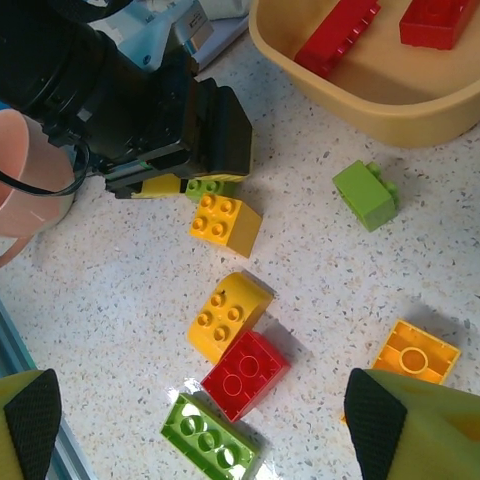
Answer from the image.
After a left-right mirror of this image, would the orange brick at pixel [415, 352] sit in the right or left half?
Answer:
Left
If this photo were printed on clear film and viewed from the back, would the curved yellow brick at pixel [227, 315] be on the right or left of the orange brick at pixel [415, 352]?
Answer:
Right
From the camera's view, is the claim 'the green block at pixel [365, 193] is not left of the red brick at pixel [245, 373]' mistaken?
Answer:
No
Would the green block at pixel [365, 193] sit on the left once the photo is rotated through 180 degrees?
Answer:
Yes
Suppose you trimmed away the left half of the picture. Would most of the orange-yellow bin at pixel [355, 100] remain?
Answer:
Yes
